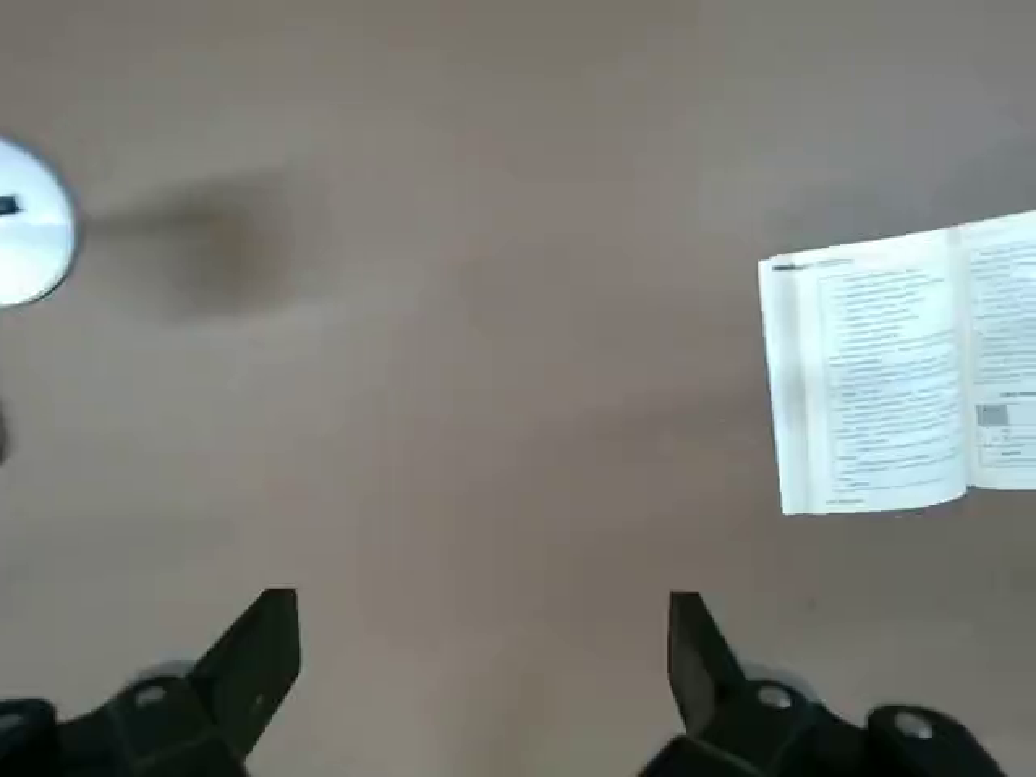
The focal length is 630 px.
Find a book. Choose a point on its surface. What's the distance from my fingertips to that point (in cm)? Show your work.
Where the fingertips would meet: at (487, 601), depth ≈ 15.6 cm
Book: at (899, 371), depth ≈ 53.4 cm
Ahead = object depth - fingertip depth = 53.4 - 15.6 = 37.8 cm
Right of the fingertips ≈ 33.2 cm
Down from the fingertips ≈ -7.3 cm
Total distance = √(ahead² + right² + down²) = √(37.8² + 33.2² + (-7.3)²) = 50.8 cm
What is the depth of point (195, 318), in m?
0.557
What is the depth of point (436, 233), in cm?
54.7
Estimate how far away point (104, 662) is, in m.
0.608
